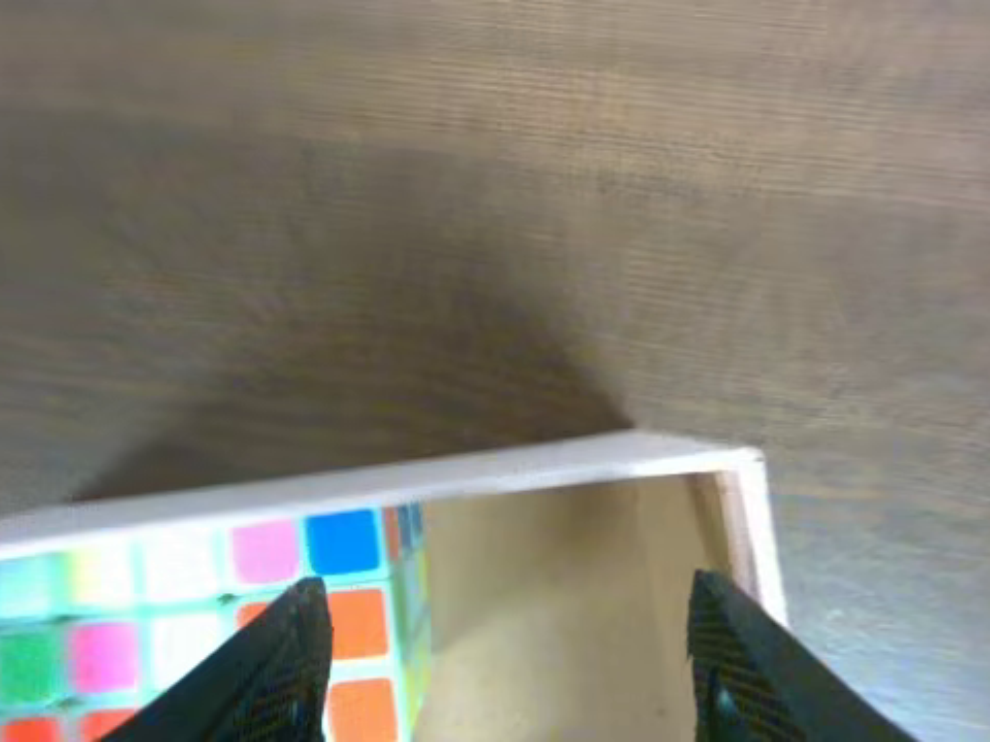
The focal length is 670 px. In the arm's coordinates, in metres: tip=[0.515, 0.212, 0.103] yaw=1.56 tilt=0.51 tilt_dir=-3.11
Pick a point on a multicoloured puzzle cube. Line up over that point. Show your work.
Multicoloured puzzle cube: pixel (54, 637)
Spot straight below the gripper: (499, 511)
Gap right in the image ≈ -0.099 m
Gap up in the image ≈ -0.022 m
Image right, in the arm's axes = (cos(yaw), sin(yaw)) = (cos(1.56), sin(1.56)) = (0.011, 1.000)
Image up, in the arm's axes = (-sin(yaw), cos(yaw)) = (-1.000, 0.011)
Move = gap right × image right + gap up × image up = -0.099 × (0.011, 1.000) + (-0.022) × (-1.000, 0.011) = (0.021, -0.099) m
New position = tip + move = (0.515, 0.212) + (0.021, -0.099) = (0.536, 0.113) m
Length of the move = √(0.021² + (-0.099)²) = 0.101 m
Lined up to begin with (within 0.02 m)? 0.101 ≥ 0.02, so no
